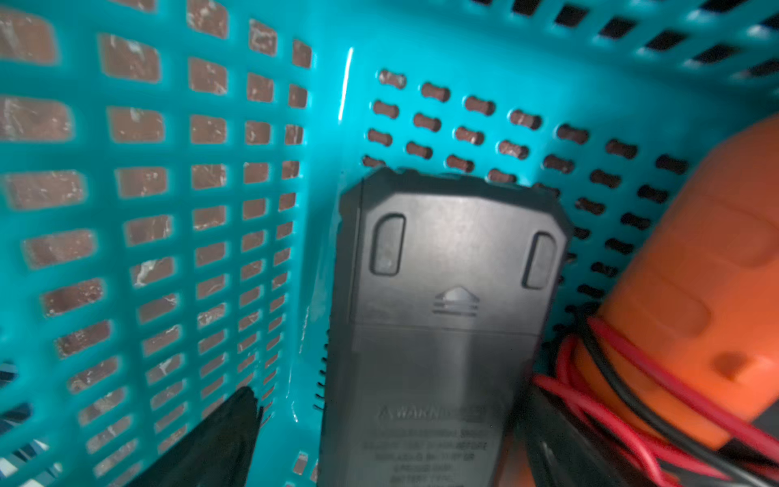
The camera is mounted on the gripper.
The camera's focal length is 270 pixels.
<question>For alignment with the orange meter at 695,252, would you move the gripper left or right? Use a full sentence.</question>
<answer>Aligning the TCP with the orange meter at 695,252 requires a shift to the right.</answer>
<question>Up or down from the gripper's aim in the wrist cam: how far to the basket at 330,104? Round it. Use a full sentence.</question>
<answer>Aligning the fingers with the basket at 330,104, as seen in the wrist camera, takes a vertical move of 8 cm up.</answer>
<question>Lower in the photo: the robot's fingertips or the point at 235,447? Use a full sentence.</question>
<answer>In the photo, the point at 235,447 appears lower than the robot's fingertips.</answer>
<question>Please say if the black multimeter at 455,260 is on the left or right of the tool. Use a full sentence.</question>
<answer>The black multimeter at 455,260 lies to the gripper's right.</answer>
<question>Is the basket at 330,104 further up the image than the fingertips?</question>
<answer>Yes.</answer>
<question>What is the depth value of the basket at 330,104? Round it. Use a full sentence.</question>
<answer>In this image, the depth of the basket at 330,104 is roughly 10 cm.</answer>
